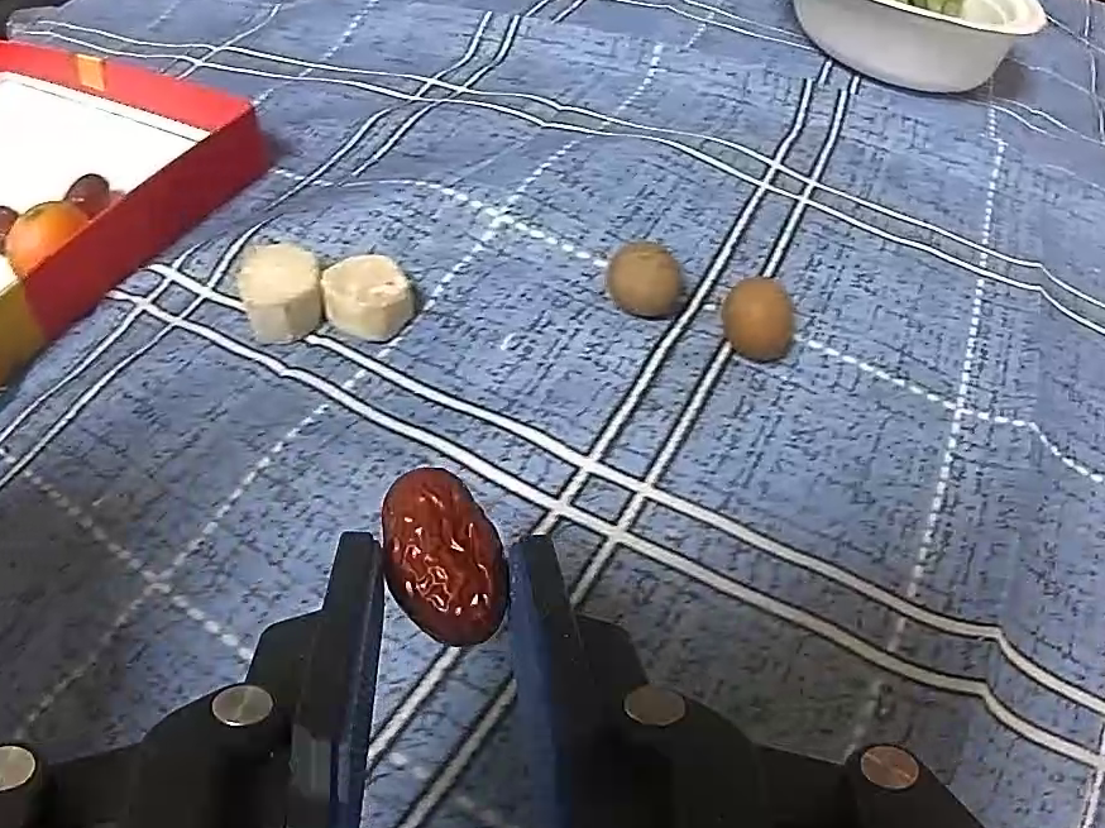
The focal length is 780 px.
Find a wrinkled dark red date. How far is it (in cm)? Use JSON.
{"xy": [443, 569], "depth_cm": 11.5}
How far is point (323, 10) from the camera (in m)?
0.393
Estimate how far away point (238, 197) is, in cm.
29.2
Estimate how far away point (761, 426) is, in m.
0.194
